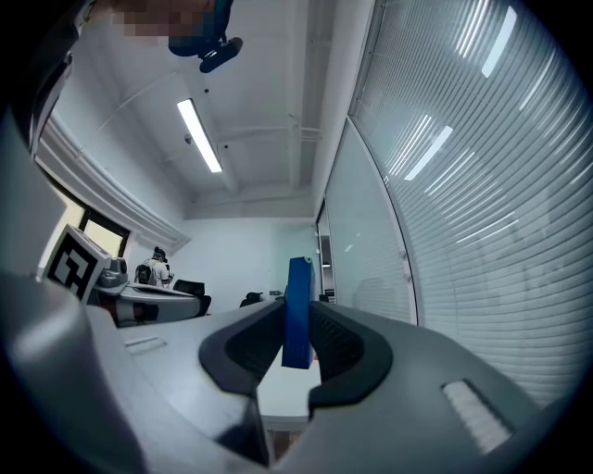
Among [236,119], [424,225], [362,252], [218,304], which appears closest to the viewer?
[424,225]

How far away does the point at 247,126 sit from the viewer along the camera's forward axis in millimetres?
1894

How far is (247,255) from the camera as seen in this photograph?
249.0 cm

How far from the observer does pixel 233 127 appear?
183.0cm

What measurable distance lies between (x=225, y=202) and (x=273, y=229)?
1.445 m

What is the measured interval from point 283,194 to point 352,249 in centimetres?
242.4

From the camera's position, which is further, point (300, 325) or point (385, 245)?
point (385, 245)

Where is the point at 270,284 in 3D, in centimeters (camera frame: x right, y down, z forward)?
(-49.3, 88.2, 230.2)

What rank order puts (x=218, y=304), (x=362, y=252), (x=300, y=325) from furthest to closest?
(x=218, y=304), (x=362, y=252), (x=300, y=325)

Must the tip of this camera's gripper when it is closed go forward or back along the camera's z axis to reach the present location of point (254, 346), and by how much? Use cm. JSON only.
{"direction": "back", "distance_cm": 3.7}

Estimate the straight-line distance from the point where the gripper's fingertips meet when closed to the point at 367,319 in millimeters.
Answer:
60

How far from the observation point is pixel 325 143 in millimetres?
1730

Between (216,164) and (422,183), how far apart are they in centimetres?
240.8

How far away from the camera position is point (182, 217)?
107.82 inches

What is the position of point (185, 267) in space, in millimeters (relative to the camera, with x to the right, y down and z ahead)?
(-2323, 688, 2372)

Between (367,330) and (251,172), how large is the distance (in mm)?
3271

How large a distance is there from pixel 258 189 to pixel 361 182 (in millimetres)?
2761

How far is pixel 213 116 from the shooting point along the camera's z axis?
1.611 metres

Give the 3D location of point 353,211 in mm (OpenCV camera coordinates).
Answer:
(436, -177, 1058)

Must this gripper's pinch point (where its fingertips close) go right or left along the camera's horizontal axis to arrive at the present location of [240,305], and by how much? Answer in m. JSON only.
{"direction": "left", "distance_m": 0.995}

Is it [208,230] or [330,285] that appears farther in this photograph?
[208,230]

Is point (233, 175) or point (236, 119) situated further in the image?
point (233, 175)

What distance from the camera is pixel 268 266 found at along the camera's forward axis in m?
2.419

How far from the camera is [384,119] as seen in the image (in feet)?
1.804

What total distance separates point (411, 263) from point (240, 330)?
0.644m

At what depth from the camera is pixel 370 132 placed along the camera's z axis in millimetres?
711

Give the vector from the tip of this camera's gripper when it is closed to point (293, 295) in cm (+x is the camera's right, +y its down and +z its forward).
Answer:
(0.3, -0.3, 0.1)
